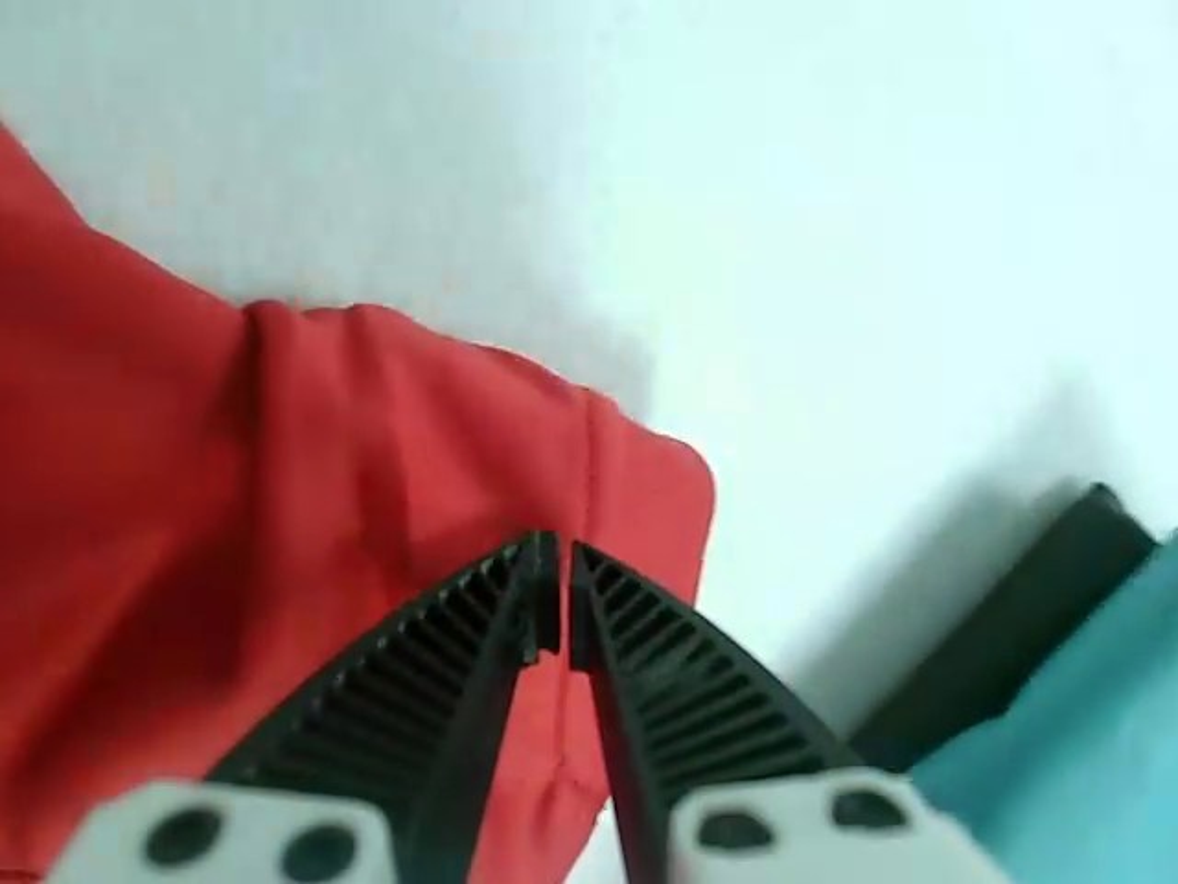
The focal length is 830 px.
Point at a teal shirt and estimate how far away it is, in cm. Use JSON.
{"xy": [1086, 737], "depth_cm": 14.5}
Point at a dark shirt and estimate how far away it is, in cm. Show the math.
Position in the image: (994, 645)
Edges: (884, 765), (1127, 512)
Span in pixels = sqrt((1127 - 884)**2 + (765 - 512)**2) = 351 px
True span ~ 7.4 cm
Depth = focal length * true span / span in pixels = 830 * 7.4 / 351 = 17.5 cm
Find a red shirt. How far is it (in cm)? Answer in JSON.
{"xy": [184, 479], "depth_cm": 13.4}
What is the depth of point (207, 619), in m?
0.13
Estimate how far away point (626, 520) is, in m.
0.15
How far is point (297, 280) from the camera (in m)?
0.15
